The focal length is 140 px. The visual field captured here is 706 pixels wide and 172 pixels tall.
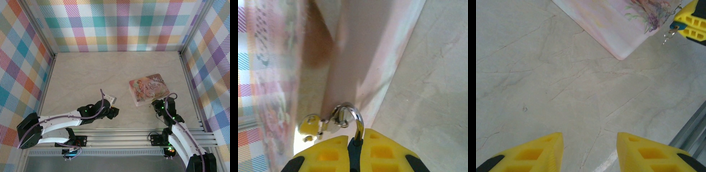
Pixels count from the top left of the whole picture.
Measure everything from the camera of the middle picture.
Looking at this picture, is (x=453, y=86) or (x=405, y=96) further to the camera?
(x=405, y=96)

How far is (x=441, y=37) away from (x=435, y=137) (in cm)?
7.0

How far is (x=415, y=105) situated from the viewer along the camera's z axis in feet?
0.363

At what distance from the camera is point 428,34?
0.097m

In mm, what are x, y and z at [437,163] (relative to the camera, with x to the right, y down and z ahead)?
(64, 57, 103)

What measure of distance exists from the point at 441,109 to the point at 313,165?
8.9cm

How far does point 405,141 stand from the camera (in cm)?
12.1

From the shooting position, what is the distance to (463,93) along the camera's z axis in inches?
3.40

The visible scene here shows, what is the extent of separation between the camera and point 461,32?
0.084 meters

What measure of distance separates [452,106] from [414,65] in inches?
1.48

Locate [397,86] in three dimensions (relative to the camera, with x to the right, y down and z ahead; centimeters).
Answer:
(4.0, 0.0, 12.0)

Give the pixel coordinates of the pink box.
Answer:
(345,54)

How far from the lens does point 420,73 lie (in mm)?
104

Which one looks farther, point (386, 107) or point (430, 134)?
point (386, 107)

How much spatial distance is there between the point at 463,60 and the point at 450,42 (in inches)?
0.53

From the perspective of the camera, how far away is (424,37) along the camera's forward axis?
0.099 metres

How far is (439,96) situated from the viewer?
0.318 ft

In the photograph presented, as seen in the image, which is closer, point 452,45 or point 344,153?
point 344,153
